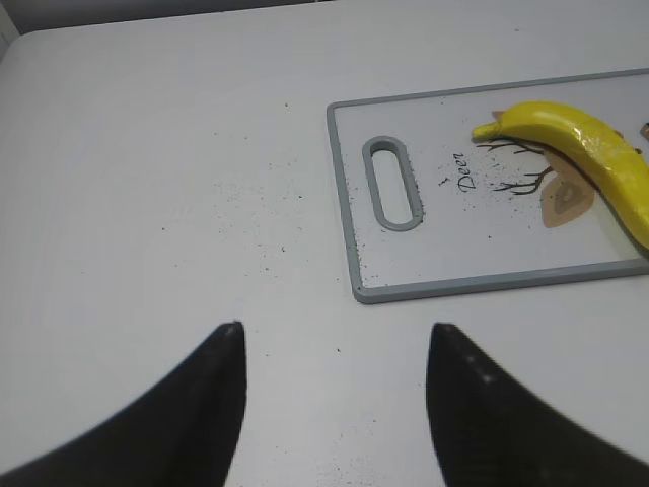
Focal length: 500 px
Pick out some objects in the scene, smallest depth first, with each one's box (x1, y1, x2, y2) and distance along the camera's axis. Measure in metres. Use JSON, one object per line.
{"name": "yellow banana", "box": [473, 101, 649, 250], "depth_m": 0.387}
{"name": "white cutting board", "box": [328, 70, 649, 303], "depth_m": 0.391}

